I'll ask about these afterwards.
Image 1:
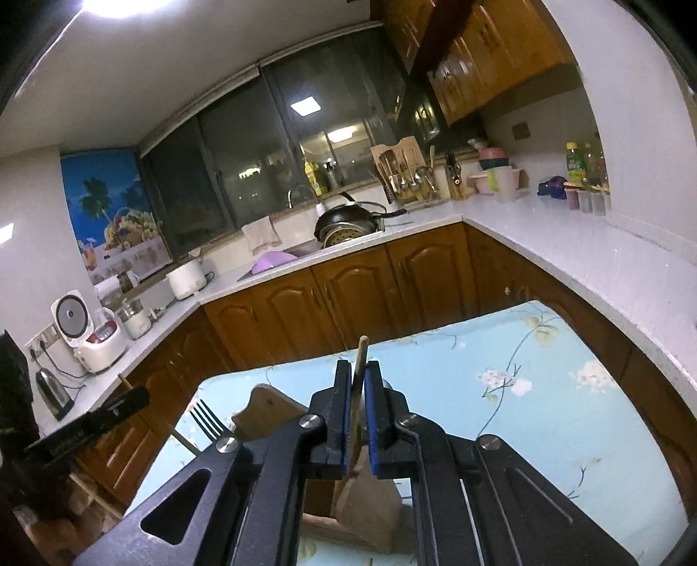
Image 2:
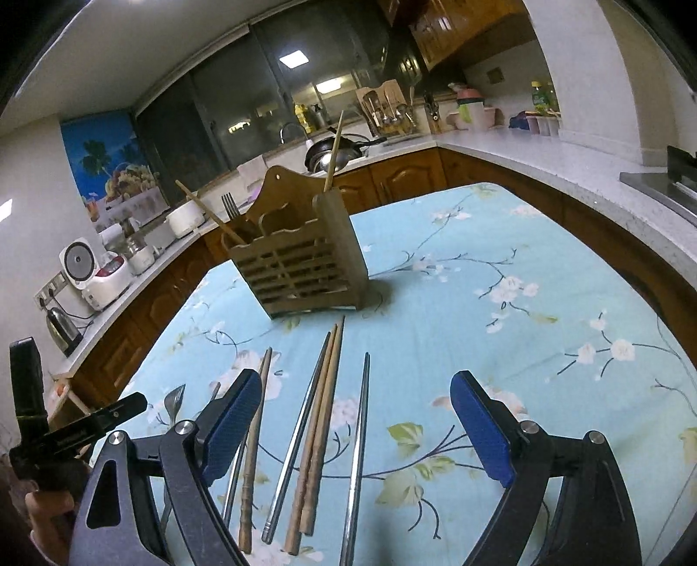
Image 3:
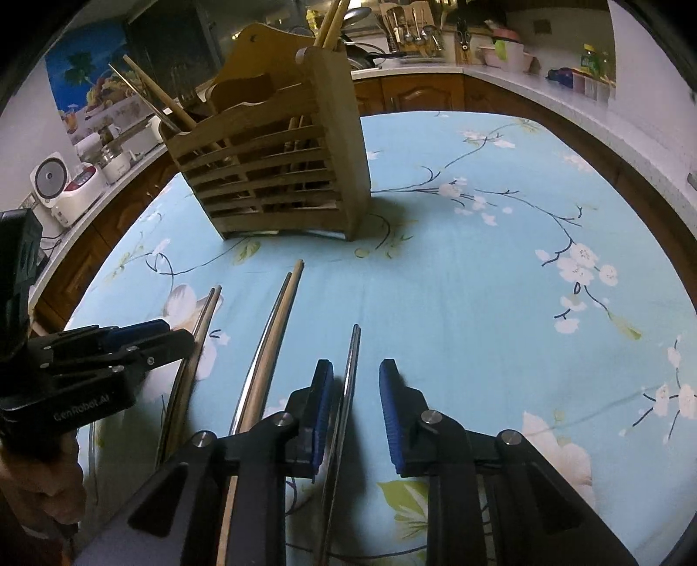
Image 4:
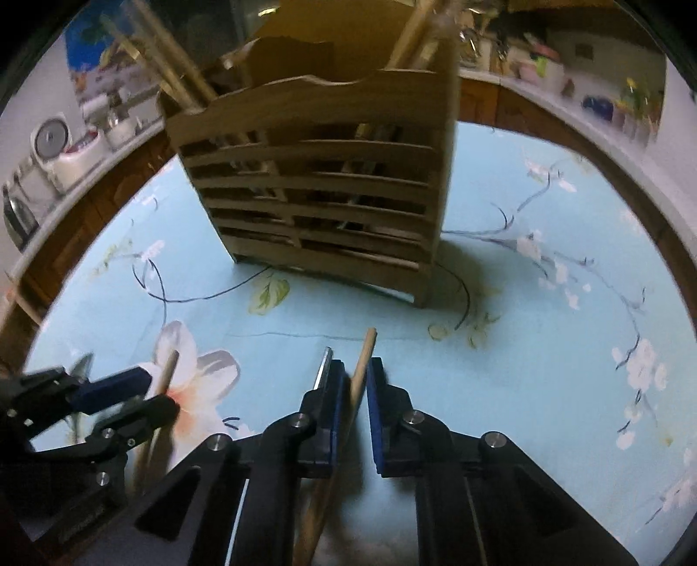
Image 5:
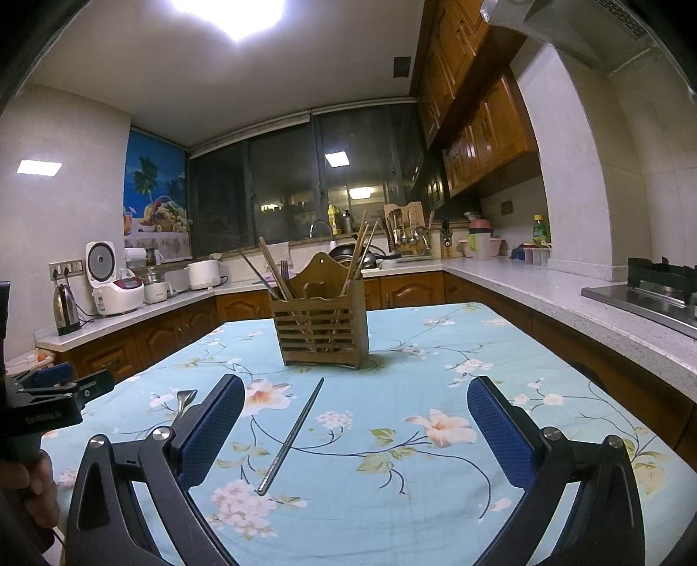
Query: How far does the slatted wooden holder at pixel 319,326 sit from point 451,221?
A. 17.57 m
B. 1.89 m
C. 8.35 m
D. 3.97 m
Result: B.
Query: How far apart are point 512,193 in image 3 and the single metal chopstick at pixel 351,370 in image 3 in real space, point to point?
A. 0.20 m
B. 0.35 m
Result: A.
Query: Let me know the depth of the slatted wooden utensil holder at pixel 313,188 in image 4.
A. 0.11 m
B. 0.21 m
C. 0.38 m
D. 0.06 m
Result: A.
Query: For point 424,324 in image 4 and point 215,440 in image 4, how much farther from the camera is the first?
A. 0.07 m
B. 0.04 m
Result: A.
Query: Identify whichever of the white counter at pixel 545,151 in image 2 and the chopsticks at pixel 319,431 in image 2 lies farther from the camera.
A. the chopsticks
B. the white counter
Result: B.
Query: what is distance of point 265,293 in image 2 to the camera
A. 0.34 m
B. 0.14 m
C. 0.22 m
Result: A.
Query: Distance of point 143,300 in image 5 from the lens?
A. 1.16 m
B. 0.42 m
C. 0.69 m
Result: A.
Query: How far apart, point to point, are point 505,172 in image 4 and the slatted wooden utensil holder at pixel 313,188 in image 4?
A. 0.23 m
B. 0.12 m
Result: A.
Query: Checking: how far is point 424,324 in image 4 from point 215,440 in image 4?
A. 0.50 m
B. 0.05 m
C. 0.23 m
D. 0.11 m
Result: D.
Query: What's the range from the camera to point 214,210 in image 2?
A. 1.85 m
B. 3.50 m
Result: A.
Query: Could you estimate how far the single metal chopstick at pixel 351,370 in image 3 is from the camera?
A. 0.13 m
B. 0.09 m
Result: A.
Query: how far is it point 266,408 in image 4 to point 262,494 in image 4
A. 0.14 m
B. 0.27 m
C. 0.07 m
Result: C.
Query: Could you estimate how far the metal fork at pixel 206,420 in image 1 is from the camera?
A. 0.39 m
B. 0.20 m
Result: B.
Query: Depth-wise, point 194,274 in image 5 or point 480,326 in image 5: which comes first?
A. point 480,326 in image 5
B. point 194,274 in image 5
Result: A.
